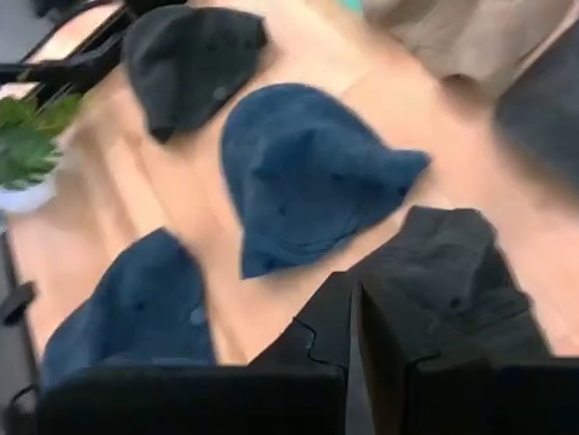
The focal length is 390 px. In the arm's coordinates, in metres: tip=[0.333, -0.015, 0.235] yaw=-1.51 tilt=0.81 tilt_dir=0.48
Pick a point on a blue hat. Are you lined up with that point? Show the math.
Blue hat: at (317, 177)
Going straight down, the gripper lands at: (437, 339)
Error right in the image ≈ -0.087 m
Error up in the image ≈ 0.146 m
Image right, in the arm's axes = (cos(yaw), sin(yaw)) = (cos(-1.51), sin(-1.51)) = (0.061, -0.998)
Image up, in the arm's axes = (-sin(yaw), cos(yaw)) = (0.998, 0.061)
Move = error right × image right + error up × image up = -0.087 × (0.061, -0.998) + 0.146 × (0.998, 0.061) = (0.140, 0.096) m
Goal = tip + move = (0.333, -0.015) + (0.140, 0.096) = (0.473, 0.081) m
Length of the move = √(0.140² + 0.096²) = 0.170 m
Lined up (within 0.02 m)? 0.170 ≥ 0.02, so no
